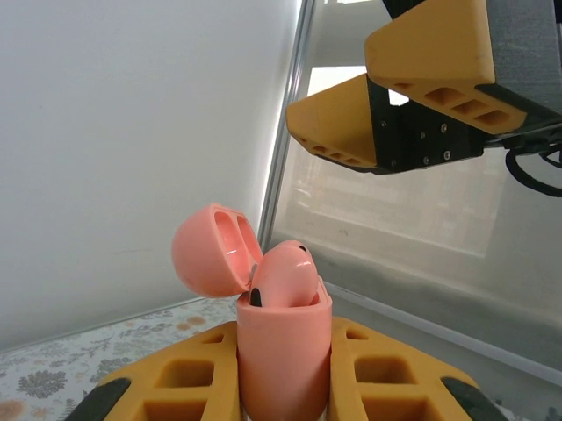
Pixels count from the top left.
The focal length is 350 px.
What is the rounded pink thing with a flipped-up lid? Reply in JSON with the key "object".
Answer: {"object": "earbud charging case"}
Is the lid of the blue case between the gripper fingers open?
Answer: The lid is open, but the case is pink.
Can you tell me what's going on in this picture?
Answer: Yellow gripper fingers hold an open pink earbud case above a floral-patterned surface, with another yellow-fingered gripper overhead and pale panels behind.
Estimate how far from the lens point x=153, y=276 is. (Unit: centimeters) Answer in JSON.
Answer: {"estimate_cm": 79.6}
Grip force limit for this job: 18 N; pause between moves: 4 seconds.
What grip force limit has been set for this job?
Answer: The grip force limit is 18 N.
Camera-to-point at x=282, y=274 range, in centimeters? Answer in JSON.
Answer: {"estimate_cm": 7.5}
